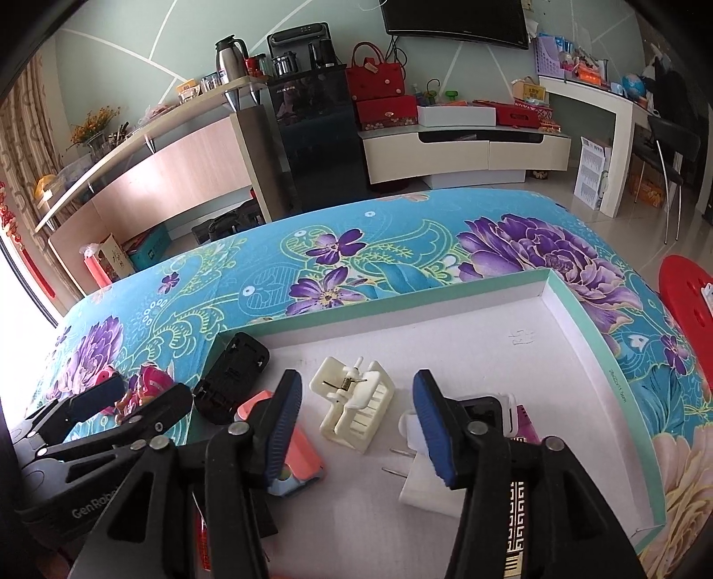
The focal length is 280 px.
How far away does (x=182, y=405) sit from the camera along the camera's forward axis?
0.407 ft

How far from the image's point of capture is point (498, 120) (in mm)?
1050

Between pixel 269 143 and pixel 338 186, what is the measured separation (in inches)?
16.21

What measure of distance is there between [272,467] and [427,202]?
34.2 centimetres

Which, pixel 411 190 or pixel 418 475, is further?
pixel 411 190

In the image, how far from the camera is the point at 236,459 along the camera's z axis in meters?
0.060

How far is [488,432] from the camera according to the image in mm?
69

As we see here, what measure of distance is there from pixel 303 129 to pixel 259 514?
1.199 m

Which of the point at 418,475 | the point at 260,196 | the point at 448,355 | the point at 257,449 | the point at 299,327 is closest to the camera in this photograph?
the point at 257,449

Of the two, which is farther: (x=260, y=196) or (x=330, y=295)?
(x=260, y=196)

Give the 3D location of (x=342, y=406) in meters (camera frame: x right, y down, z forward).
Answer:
(-0.007, 0.053, 0.137)

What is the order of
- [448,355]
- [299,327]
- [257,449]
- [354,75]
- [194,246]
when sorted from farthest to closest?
[194,246], [354,75], [299,327], [448,355], [257,449]

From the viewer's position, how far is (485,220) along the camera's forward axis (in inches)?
11.34

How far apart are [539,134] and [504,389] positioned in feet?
5.353

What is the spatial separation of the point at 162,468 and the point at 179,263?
38.4 centimetres

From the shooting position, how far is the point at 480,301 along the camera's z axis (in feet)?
0.664

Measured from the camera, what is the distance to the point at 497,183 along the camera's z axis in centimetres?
127.5

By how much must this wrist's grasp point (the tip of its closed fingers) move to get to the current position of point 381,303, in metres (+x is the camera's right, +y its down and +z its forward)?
(0.018, -0.038, 0.071)

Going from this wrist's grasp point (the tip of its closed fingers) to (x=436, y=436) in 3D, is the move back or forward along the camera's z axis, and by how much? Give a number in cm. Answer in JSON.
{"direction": "back", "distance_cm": 5.1}

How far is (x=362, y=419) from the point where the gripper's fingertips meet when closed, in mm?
36

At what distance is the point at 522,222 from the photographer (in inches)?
10.93

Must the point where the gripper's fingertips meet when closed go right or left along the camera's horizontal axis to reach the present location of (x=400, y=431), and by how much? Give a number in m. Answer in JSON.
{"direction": "right", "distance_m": 0.026}

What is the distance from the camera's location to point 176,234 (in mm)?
1491

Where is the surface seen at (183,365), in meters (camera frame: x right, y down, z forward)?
(-0.171, 0.059, 0.228)

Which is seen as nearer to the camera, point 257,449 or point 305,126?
point 257,449

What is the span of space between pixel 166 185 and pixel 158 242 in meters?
0.428

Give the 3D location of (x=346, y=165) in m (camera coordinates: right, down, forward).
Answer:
(-0.041, -0.620, 1.092)
